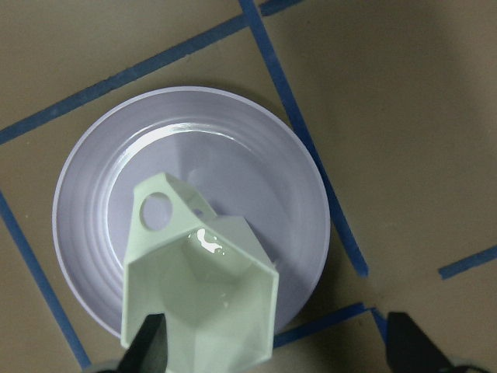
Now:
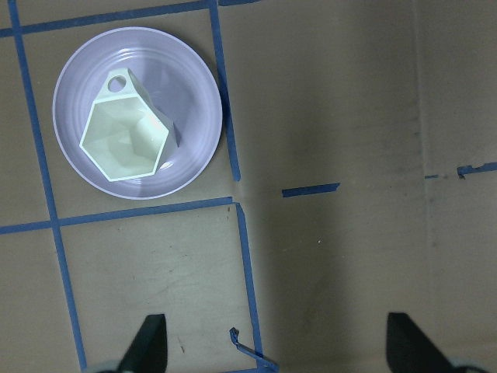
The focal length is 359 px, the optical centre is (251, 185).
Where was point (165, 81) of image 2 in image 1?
[214, 159]
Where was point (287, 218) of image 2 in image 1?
[457, 310]
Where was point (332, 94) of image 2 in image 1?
[480, 100]
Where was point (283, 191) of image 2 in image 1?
[439, 271]
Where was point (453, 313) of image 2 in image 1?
out of view
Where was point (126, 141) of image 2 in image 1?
[182, 268]
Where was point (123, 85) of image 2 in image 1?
[162, 205]
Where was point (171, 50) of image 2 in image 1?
[211, 111]
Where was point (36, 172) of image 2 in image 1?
[61, 346]
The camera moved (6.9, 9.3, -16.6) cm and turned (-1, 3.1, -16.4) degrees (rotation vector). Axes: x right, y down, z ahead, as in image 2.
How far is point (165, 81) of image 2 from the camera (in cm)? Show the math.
Same point in image 1: (214, 159)
Lens distortion: small
With the camera's turn undone = (214, 159) rotated by (1, -3.1, 16.4) degrees = (204, 140)
Disparity in y = 140 - 81 = 59 px
Pixels from centre = 140 - 185 = -45 px
Depth = (focal length * move down - pixels from centre * move ahead) / disparity = (359 * 9.3 - (-45) * (-16.6)) / 59 = (3338.7 - 747) / 59 = 2591.7 / 59 = 43.9 cm
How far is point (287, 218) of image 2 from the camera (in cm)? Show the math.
Same point in image 1: (457, 310)
Lens distortion: small
With the camera's turn undone = (457, 310) rotated by (1, -3.1, 16.4) degrees = (390, 348)
Disparity in y = 348 - 218 = 130 px
Pixels from centre = 348 - 185 = 163 px
Depth = (focal length * move down - pixels from centre * move ahead) / disparity = (359 * 9.3 - 163 * (-16.6)) / 130 = (3338.7 - (-2705.8)) / 130 = 6044.5 / 130 = 46.5 cm
